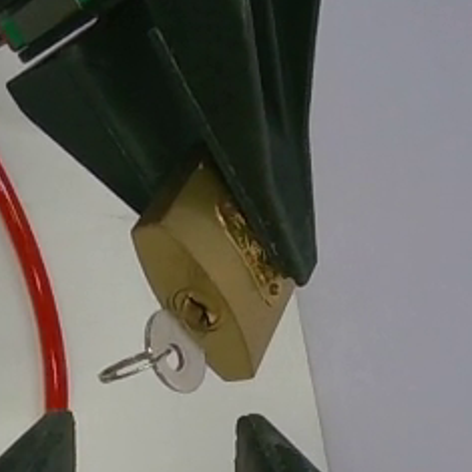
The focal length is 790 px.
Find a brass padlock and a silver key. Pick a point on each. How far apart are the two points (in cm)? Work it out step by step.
Brass padlock: at (205, 266), depth ≈ 17.5 cm
Silver key: at (171, 352), depth ≈ 17.9 cm
Difference across the image ≈ 2.1 cm
Depth difference = 17.9 − 17.5 = 0.4 cm
Straight-line distance = √(difference across the image² + depth difference²) = √(2.1² + 0.4²) = 2.1 cm
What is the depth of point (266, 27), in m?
0.181
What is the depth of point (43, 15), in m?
0.177
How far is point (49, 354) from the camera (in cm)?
45.5
